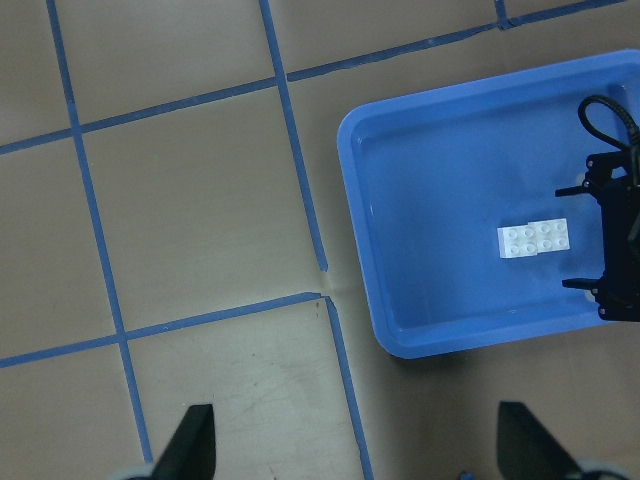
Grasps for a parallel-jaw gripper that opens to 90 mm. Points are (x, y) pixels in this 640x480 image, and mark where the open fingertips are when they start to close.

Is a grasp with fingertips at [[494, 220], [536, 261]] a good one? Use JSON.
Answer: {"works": false, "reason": "blocked"}

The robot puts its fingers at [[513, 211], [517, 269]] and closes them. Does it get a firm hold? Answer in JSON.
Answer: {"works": true}

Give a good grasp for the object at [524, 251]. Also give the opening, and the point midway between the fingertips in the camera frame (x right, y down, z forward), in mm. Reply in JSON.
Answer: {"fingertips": [[517, 216], [518, 262]], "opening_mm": 49, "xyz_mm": [206, 0, 492]}

